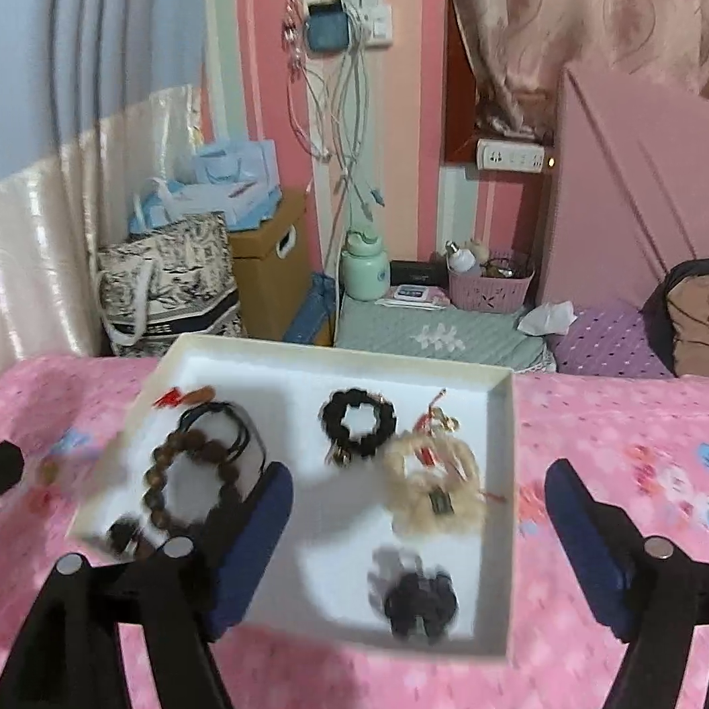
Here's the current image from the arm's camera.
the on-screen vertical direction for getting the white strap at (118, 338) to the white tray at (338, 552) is down
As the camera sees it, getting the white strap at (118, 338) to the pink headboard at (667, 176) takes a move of 1030 mm right, 350 mm up and 148 mm forward.
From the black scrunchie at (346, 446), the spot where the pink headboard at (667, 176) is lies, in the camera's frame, 590 mm right, 449 mm up and 389 mm forward.
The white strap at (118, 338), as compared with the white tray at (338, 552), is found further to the left in the image.
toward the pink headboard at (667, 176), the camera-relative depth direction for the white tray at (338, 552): farther
